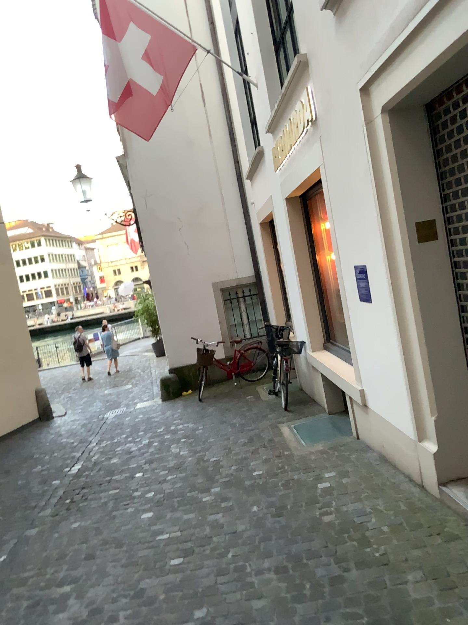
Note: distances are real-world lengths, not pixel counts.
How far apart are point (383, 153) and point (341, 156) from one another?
66 centimetres

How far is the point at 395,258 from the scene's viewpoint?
3234mm

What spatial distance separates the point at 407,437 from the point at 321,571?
1.22m

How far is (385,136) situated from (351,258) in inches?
47.0

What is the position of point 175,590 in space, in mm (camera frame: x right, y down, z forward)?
(-316, 1567, 2869)

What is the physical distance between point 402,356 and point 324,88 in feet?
6.77

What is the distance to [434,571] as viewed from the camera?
8.12ft

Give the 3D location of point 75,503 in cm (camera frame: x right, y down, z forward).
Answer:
(-146, 182, 483)

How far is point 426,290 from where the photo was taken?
311 cm

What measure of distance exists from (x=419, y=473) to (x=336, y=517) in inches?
24.2

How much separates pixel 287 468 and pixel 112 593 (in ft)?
6.16

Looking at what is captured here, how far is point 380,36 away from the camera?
2668mm

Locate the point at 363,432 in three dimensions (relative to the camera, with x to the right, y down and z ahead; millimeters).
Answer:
(1154, 1118, 4617)

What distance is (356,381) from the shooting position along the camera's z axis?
4559 millimetres

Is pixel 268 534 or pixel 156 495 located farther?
pixel 156 495

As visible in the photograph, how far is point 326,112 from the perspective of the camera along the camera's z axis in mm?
3906

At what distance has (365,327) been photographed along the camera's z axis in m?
4.05

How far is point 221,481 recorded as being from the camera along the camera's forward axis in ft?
14.9

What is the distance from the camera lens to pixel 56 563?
11.8 feet
